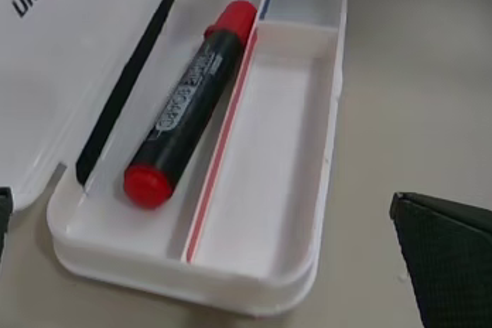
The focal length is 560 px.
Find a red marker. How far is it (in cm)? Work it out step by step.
Location: (192, 102)
Opposite edges: (172, 92), (211, 114)
Size in pixels = √((211 - 172)² + (114 - 92)²) = 45 px
Real size ≈ 1.8 cm
Depth = focal length · real size / size in pixels = 560 · 1.8 / 45 = 22.4 cm
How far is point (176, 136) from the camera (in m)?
0.204
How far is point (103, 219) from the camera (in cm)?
19.6
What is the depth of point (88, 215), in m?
0.198
